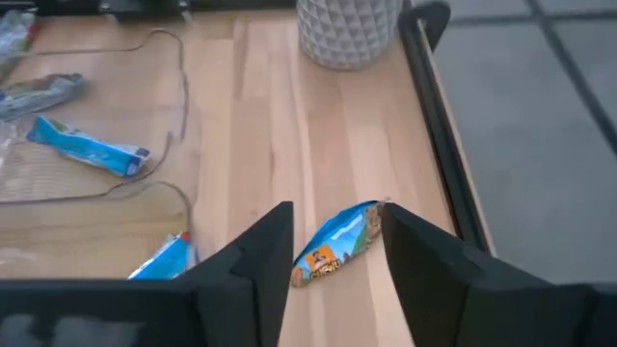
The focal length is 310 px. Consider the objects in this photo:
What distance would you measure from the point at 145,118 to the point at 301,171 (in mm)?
208

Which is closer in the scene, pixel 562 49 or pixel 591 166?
pixel 591 166

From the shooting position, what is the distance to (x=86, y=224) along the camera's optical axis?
1.058ft

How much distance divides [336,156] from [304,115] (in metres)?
0.071

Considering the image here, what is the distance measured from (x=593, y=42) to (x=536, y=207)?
123.0 cm

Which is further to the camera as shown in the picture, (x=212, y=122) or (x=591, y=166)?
(x=591, y=166)

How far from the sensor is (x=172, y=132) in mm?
377

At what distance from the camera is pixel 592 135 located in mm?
1494

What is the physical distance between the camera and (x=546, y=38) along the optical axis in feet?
5.895

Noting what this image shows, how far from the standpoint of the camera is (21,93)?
0.374m

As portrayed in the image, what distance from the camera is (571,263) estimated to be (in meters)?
1.219

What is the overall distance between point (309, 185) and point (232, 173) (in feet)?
0.294

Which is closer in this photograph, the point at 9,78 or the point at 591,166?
the point at 9,78

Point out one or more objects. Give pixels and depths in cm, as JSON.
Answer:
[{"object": "lone blue bar", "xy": [337, 245], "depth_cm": 30.7}, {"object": "white planter", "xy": [347, 29], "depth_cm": 36.0}]

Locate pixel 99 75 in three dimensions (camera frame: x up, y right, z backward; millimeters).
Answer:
(132, -282, -413)

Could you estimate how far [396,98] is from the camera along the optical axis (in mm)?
411

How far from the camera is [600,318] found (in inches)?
1.38

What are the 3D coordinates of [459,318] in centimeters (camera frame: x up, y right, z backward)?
(-2.9, 3.0, -6.1)
